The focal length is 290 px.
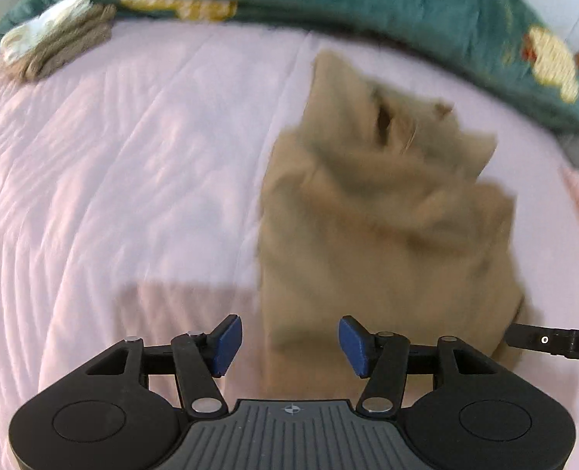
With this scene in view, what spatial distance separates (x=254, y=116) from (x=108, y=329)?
0.798 feet

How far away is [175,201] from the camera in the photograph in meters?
0.22

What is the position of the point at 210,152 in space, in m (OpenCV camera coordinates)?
(-0.073, -0.077, 0.254)

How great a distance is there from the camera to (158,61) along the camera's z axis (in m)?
0.30

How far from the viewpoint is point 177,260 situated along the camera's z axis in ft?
0.67

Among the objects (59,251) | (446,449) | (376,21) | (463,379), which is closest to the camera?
(446,449)

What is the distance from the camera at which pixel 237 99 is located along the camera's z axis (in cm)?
29.5

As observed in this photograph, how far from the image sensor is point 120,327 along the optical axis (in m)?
0.17

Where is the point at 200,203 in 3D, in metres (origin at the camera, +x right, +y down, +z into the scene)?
(-0.073, -0.026, 0.229)

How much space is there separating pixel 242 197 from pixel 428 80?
0.42m

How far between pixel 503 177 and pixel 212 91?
44.3 cm

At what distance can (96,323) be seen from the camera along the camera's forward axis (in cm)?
16.7

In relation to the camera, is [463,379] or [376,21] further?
[376,21]

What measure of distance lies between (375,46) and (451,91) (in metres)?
0.17

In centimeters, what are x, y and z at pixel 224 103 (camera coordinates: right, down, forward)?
(-7.1, -14.3, 28.8)

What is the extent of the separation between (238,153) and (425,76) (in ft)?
1.32

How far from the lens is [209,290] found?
0.20 metres

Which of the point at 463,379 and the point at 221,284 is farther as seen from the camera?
the point at 221,284

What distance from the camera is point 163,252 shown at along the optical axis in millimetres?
203

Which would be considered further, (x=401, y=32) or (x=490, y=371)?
(x=401, y=32)

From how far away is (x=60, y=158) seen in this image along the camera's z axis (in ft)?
0.69

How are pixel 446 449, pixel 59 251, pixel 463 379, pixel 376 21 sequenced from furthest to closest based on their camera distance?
1. pixel 376 21
2. pixel 59 251
3. pixel 463 379
4. pixel 446 449

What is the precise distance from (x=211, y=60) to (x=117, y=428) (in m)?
0.39
